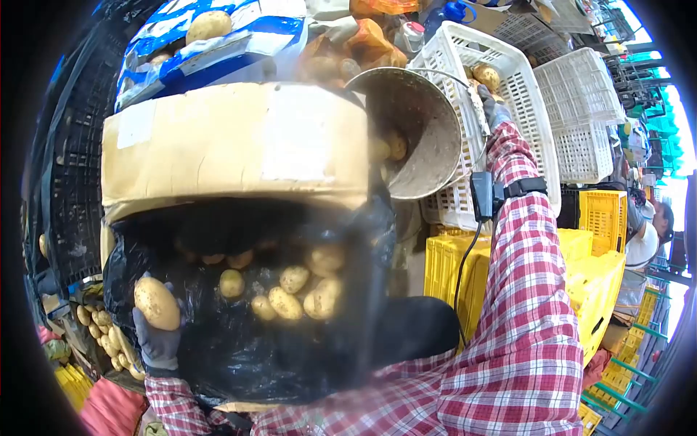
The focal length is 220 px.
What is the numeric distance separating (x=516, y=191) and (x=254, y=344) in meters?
0.58

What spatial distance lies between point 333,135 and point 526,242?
0.849 feet

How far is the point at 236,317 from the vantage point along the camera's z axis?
49.6 centimetres

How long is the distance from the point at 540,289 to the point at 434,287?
0.42 m

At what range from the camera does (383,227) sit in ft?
0.91

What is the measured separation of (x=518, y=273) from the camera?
18.6cm

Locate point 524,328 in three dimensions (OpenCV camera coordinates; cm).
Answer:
(14.3, 9.1, 14.2)

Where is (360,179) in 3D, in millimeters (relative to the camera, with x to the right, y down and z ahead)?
(-1, -55, 271)

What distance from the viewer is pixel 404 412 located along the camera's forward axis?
139 mm

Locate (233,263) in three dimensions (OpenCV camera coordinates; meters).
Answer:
(-0.331, 0.102, 0.508)

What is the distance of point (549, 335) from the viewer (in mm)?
117

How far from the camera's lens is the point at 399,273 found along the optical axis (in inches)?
26.06

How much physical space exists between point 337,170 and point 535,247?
24.5cm

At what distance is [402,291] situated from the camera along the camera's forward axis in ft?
2.22

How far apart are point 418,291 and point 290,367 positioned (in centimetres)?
47.8

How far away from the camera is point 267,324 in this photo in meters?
0.48

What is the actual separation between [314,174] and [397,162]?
0.41m

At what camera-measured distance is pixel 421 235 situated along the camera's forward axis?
69.0cm
